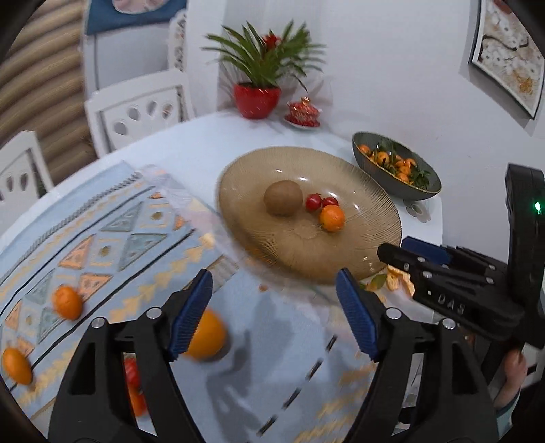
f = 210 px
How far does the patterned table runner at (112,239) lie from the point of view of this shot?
24.4 centimeters
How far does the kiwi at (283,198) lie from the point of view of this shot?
31.9 centimeters
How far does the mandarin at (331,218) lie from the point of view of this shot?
31.6 centimeters
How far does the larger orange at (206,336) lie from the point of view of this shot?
15.9 centimeters
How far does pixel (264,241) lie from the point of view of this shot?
30.1 centimeters
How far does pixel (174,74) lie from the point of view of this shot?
53.0 centimeters
